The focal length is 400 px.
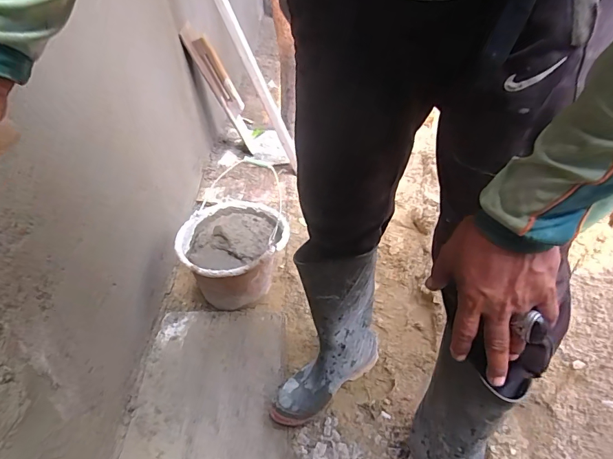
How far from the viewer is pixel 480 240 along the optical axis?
0.395 meters

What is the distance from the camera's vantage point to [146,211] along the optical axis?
1.068m

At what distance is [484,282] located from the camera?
1.276 feet

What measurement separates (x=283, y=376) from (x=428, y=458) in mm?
403

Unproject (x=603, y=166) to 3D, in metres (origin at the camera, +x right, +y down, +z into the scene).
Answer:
(0.226, -0.048, 0.304)

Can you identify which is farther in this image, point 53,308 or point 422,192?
point 422,192

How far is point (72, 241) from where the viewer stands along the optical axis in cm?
70.4

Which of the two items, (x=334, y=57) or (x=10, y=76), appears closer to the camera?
(x=10, y=76)

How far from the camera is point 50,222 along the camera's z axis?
64.7 cm

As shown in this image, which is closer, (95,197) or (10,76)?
(10,76)

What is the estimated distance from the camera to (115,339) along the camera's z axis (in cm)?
85.3

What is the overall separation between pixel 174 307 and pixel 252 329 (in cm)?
23.4

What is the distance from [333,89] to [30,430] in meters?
0.655

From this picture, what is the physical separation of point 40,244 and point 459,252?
608 mm

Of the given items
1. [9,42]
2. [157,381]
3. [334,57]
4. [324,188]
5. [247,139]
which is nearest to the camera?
[9,42]

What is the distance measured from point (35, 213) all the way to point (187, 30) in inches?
41.88

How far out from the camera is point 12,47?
34.7 centimetres

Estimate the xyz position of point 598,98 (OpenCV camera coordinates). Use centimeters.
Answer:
(21.4, -9.6, 29.3)

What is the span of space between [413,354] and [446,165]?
1.854 ft

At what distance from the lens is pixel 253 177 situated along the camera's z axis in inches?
65.00

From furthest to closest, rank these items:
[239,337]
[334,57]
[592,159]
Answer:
[239,337]
[334,57]
[592,159]

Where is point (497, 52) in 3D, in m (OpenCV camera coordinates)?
(0.183, -0.171, 0.385)

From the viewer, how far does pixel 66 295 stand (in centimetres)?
68.5
